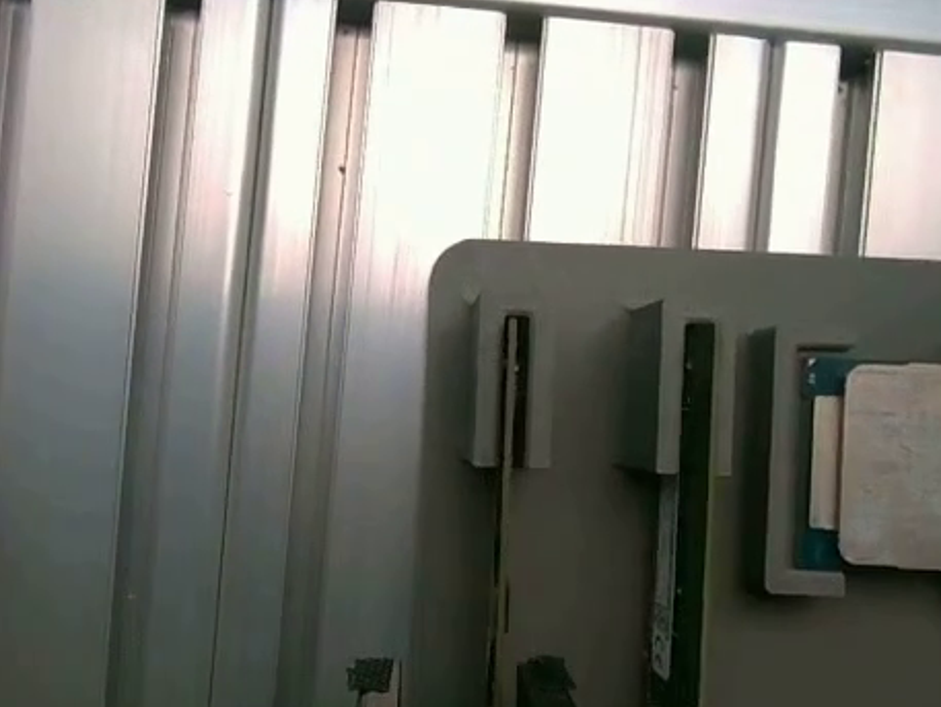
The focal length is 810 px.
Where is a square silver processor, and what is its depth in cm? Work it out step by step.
Position in the image: (935, 473)
Endpoints: (929, 570), (938, 366)
Span in pixels = sqrt((938 - 929)**2 + (570 - 366)**2) = 204 px
True span ~ 4.3 cm
Depth = focal length * true span / span in pixels = 810 * 4.3 / 204 = 17.1 cm
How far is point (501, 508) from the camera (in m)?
0.16
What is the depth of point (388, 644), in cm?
18.6
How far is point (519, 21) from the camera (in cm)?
19.2
